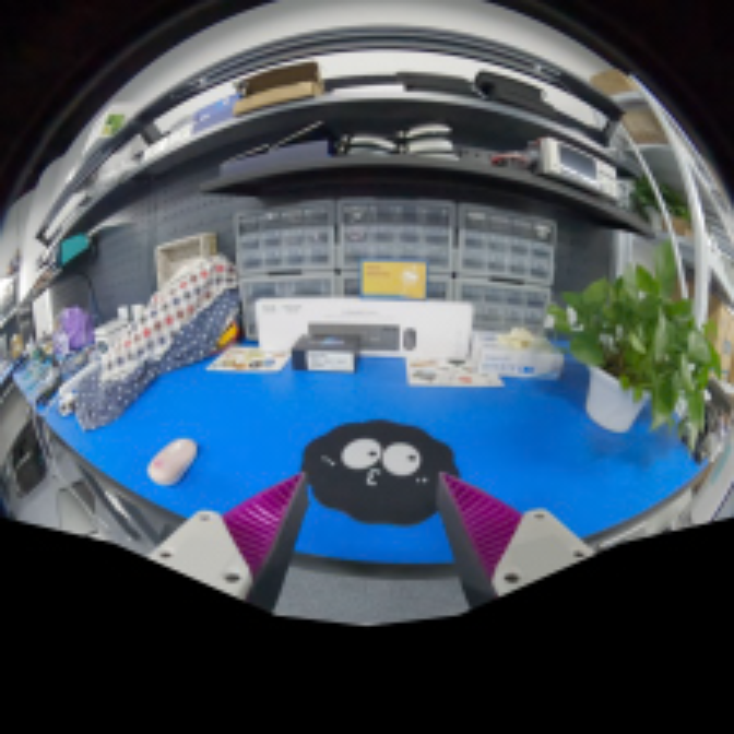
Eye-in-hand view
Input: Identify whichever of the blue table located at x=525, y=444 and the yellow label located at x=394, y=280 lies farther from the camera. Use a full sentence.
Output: Of the blue table located at x=525, y=444 and the yellow label located at x=394, y=280, the one sitting further away is the yellow label.
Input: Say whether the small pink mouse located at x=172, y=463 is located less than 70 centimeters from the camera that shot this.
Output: Yes
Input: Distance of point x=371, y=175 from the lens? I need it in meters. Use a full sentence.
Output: Seen from the camera, point x=371, y=175 lies at a depth of 0.591 meters.
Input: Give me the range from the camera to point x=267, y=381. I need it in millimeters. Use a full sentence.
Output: Point x=267, y=381 sits 597 millimeters from the camera.
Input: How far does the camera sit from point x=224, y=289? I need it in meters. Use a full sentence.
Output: Measured from the camera, point x=224, y=289 is 0.740 meters away.
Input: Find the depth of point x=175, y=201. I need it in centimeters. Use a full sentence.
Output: In this image, the depth of point x=175, y=201 is roughly 79.0 centimeters.
